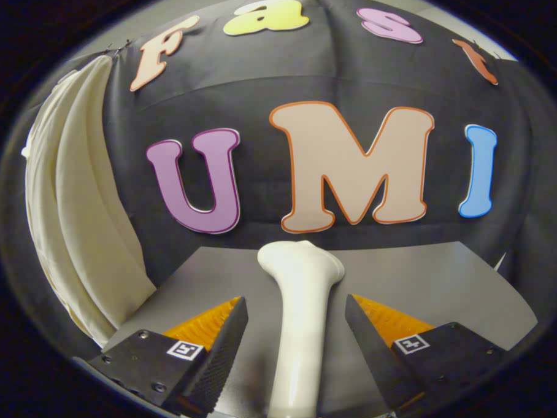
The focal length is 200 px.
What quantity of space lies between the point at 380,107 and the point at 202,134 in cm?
38.8

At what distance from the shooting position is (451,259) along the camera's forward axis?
229 millimetres

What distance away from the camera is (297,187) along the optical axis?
42.0 cm

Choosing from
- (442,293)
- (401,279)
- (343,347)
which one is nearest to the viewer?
(343,347)

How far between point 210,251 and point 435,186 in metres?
0.53

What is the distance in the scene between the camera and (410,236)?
429 mm

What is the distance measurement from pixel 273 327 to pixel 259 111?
1.383 feet

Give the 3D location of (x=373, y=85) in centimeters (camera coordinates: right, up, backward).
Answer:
(19.2, 30.9, -31.7)

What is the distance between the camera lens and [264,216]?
46.1 cm

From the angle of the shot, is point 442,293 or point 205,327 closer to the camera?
point 205,327

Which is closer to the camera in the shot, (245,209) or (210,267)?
(210,267)

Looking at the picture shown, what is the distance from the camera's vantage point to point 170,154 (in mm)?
422

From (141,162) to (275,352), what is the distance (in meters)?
0.57

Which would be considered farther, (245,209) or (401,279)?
(245,209)

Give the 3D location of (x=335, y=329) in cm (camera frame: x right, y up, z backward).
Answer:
(5.4, -13.8, -16.0)

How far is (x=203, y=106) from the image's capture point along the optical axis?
37.8 centimetres

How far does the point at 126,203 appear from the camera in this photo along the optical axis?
501 millimetres

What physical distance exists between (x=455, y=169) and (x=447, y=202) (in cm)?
10.3

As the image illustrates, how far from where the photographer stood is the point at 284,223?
0.46 m

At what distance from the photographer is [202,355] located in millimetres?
61

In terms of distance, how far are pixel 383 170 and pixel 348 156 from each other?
0.09 meters

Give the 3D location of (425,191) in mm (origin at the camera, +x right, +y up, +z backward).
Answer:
(344, 53, -381)

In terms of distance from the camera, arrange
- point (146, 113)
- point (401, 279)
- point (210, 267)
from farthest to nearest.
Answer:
point (146, 113), point (210, 267), point (401, 279)
